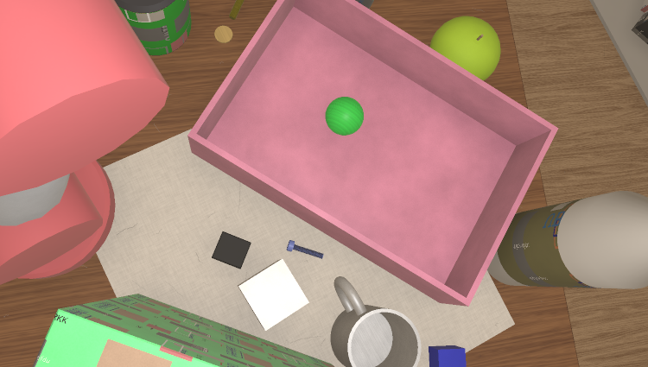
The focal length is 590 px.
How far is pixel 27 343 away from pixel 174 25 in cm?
32.8

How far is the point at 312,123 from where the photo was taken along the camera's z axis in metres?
0.626

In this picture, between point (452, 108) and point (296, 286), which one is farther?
point (452, 108)

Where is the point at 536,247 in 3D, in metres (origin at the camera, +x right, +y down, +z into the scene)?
(0.186, 0.056, 0.526)

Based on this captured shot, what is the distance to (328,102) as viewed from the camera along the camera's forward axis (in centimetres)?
63.3

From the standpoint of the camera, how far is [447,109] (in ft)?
2.147

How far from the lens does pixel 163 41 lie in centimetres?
57.9

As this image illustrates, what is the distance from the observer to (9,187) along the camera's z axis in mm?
292

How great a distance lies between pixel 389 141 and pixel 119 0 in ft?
0.984

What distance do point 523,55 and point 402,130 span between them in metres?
1.041

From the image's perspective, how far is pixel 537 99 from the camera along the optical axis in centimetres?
153.5

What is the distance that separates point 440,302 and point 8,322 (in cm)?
42.1

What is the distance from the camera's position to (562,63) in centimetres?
156.3

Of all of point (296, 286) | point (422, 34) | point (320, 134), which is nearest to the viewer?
point (296, 286)

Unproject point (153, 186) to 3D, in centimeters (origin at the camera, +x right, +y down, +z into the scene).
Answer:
(-17.1, 0.3, 59.2)

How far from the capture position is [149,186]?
59.1 centimetres

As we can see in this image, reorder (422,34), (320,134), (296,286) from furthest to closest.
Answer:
(422,34), (320,134), (296,286)

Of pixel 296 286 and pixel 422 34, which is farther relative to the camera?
pixel 422 34

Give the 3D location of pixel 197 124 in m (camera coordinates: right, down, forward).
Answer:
(-0.114, -0.053, 0.533)

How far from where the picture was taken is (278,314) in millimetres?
546

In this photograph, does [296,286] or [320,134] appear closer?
[296,286]

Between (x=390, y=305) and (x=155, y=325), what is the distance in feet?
0.990

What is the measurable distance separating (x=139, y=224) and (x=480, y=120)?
376 millimetres
